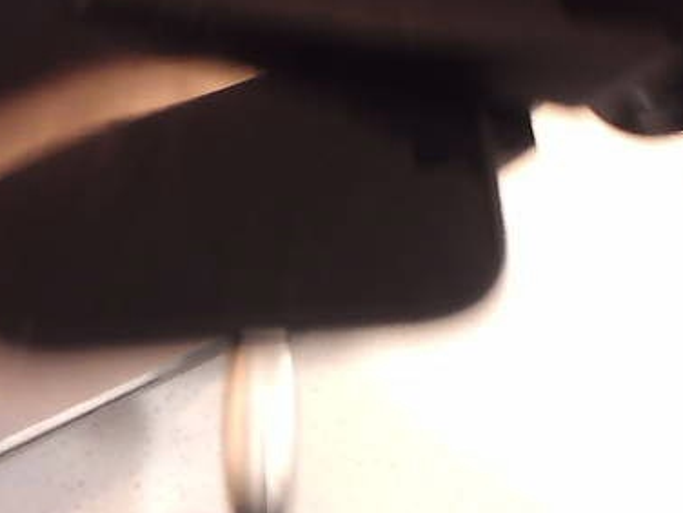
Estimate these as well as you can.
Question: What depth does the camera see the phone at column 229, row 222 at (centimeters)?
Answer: Maybe 11.0 centimeters.

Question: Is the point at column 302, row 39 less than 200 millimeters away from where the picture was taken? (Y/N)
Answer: Y.

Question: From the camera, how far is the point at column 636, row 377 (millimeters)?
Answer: Maybe 358 millimeters.

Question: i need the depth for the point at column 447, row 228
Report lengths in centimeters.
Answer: Roughly 12.1 centimeters from the viewpoint.

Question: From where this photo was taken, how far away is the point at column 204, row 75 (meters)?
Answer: It's roughly 0.116 meters from the lens.

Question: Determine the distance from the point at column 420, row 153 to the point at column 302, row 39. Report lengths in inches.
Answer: 0.9 inches

